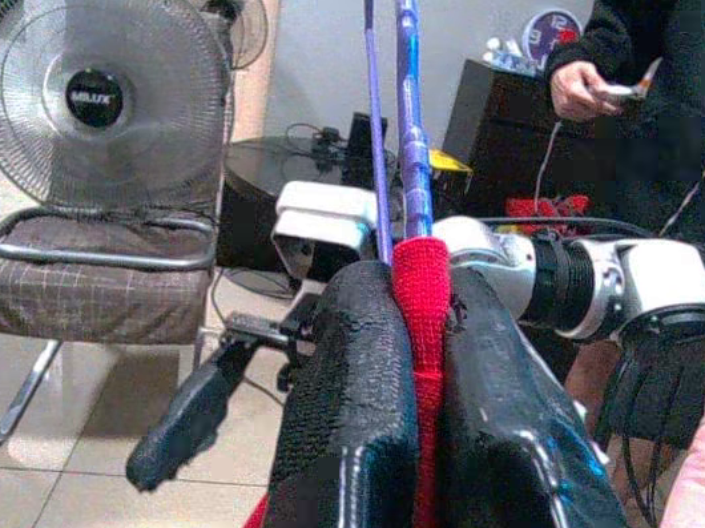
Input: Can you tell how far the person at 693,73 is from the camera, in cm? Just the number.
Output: 79.2
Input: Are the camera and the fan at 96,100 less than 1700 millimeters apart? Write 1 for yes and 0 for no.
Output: 1
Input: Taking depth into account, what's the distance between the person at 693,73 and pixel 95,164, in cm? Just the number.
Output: 103.9
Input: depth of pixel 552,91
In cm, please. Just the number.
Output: 88.6
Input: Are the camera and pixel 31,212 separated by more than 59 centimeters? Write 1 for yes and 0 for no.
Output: 1
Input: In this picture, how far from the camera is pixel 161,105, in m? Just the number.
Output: 0.990
